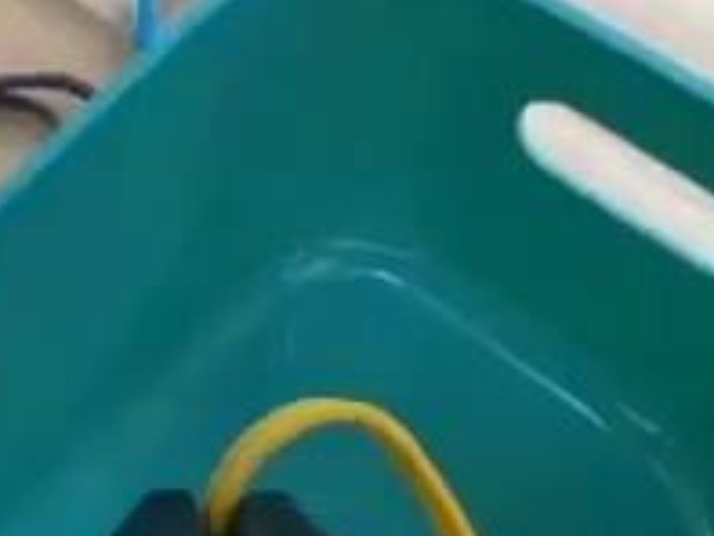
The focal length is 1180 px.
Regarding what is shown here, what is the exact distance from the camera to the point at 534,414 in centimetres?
18.2

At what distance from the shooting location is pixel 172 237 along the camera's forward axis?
0.162 meters

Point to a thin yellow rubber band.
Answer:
(414, 523)

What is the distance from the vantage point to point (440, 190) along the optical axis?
0.177 meters

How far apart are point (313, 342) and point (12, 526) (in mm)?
54

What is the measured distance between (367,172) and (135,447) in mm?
54

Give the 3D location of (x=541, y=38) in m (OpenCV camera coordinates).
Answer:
(0.021, -0.027, 0.150)

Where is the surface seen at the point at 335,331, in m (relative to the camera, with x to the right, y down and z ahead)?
(-0.004, 0.010, 0.186)

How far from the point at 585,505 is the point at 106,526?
0.069 meters

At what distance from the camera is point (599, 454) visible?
17.9 cm

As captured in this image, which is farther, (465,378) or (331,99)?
(465,378)

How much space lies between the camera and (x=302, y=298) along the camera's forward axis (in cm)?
18.8

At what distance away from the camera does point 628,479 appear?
0.583ft

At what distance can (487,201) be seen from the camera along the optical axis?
17.4 cm

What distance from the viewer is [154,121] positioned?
0.145m
